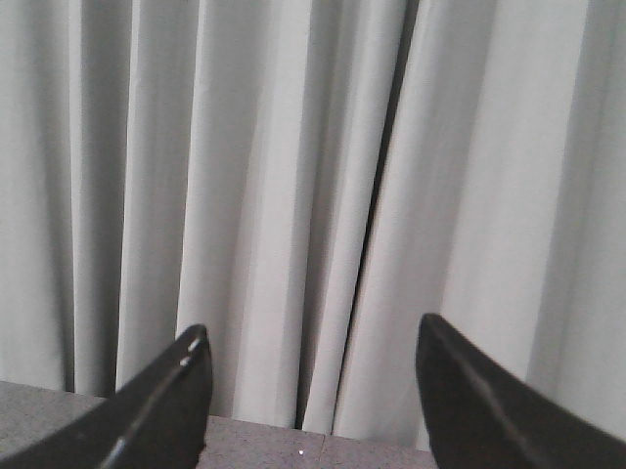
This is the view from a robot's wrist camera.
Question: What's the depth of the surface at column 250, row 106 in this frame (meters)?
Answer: 0.660 meters.

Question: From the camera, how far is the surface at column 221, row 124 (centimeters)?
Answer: 64.1 centimeters.

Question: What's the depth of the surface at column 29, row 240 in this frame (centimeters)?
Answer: 69.6 centimeters.

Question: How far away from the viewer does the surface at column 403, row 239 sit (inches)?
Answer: 24.3 inches.

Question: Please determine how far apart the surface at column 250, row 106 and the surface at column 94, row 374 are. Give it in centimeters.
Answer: 46.3 centimeters.

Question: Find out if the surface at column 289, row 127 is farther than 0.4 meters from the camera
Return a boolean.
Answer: True

